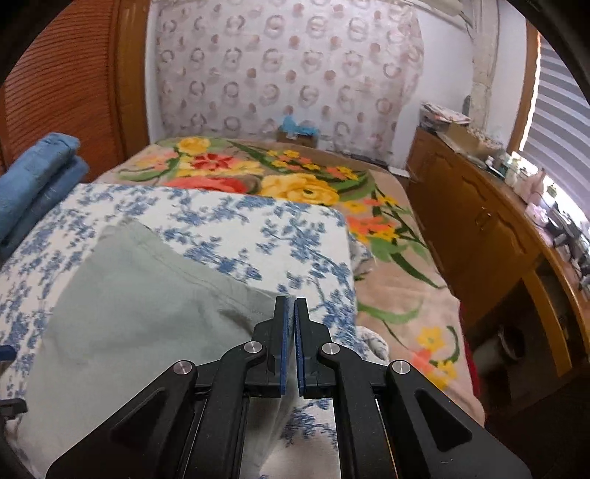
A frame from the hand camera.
Depth ordering question: the point at (295,247) in front of the point at (394,358) relative to the camera?
a: Yes b: No
a
Not the pixel distance, the real one: how far is the point at (401,190) from the point at (308,336)?
a: 27 centimetres b: 13 centimetres c: 55 centimetres d: 113 centimetres
d
In the actual world, the point at (390,101) is how far from the point at (295,247)?
a: 184 centimetres b: 722 centimetres c: 458 centimetres d: 290 centimetres
a
What depth does the camera see the point at (274,213) at?
a: 72 centimetres b: 45 centimetres c: 28 centimetres
c
